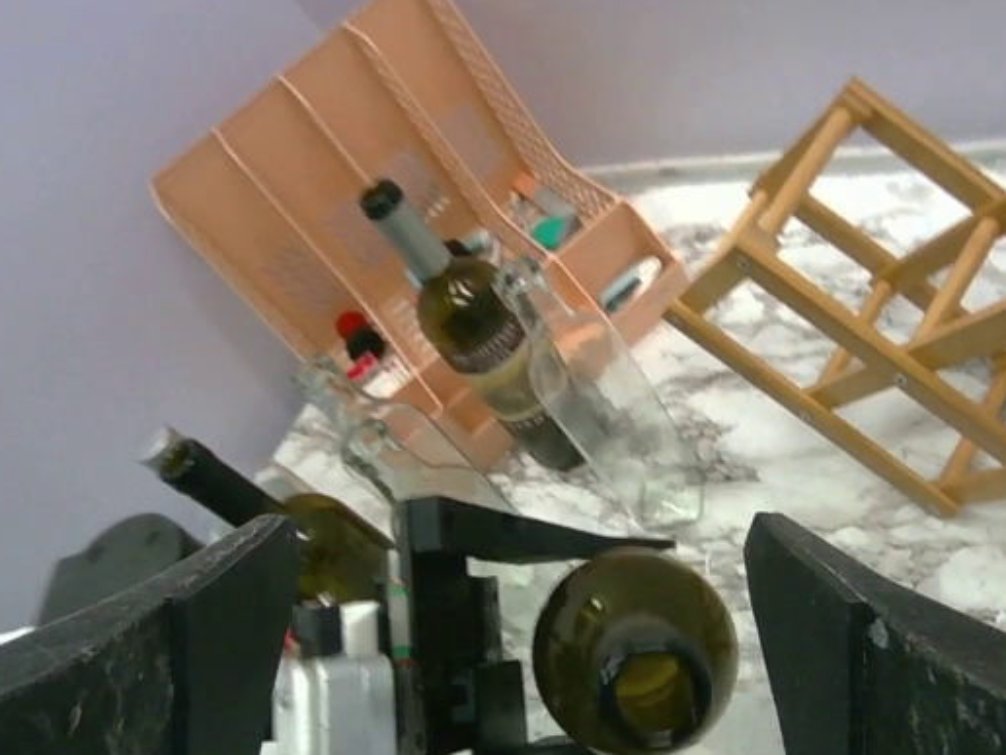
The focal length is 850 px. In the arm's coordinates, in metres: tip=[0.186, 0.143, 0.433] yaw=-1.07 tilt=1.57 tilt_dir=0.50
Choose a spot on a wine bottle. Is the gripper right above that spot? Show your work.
Wine bottle: at (346, 547)
Going straight down, the gripper lands: below the image
Gap right in the image ≈ -0.260 m
Gap up in the image ≈ 0.203 m
Image right, in the arm's axes = (cos(yaw), sin(yaw)) = (cos(-1.07), sin(-1.07)) = (0.480, -0.877)
Image up, in the arm's axes = (-sin(yaw), cos(yaw)) = (0.877, 0.480)
Move = gap right × image right + gap up × image up = -0.260 × (0.480, -0.877) + 0.203 × (0.877, 0.480) = (0.053, 0.325) m
Goal = tip + move = (0.186, 0.143) + (0.053, 0.325) = (0.239, 0.468) m
Length of the move = √(0.053² + 0.325²) = 0.329 m
Lined up (within 0.02 m)? 0.329 ≥ 0.02, so no
